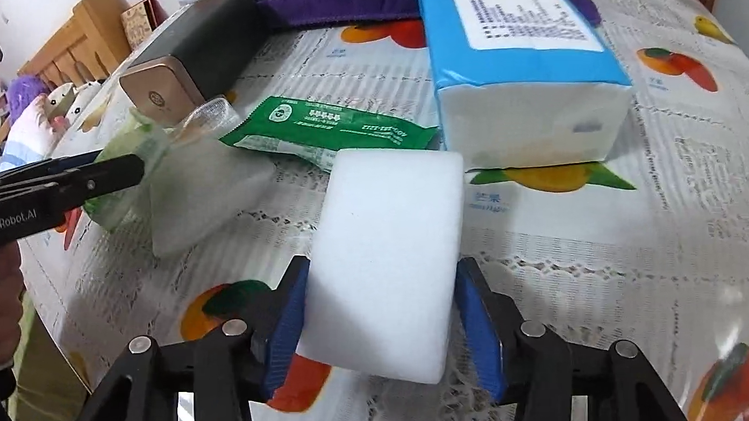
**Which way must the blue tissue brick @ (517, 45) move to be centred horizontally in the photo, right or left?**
left

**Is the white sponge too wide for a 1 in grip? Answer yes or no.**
yes

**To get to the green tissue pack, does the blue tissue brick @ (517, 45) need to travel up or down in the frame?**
down

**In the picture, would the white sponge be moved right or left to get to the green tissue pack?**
left

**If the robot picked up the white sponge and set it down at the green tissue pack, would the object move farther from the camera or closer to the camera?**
farther

